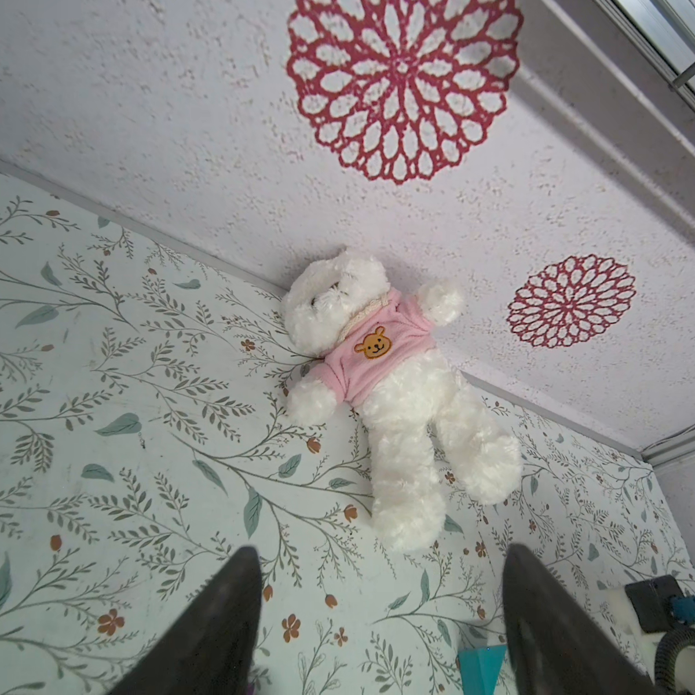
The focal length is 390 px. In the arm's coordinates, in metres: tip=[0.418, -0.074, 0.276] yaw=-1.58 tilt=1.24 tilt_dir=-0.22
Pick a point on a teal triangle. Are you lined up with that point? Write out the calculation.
Teal triangle: at (482, 662)
Spot straight below the gripper: (185, 654)
Gap right in the image ≈ 0.252 m
Gap up in the image ≈ 0.002 m
Image right, in the arm's axes = (cos(yaw), sin(yaw)) = (cos(-1.58), sin(-1.58)) = (-0.009, -1.000)
Image up, in the arm's axes = (-sin(yaw), cos(yaw)) = (1.000, -0.009)
Move = gap right × image right + gap up × image up = 0.252 × (-0.009, -1.000) + 0.002 × (1.000, -0.009) = (0.000, -0.252) m
Target = tip + move = (0.418, -0.074) + (0.000, -0.252) = (0.418, -0.326) m
Length of the move = √(0.000² + (-0.252)²) = 0.252 m
Lined up (within 0.02 m)? 0.252 ≥ 0.02, so no
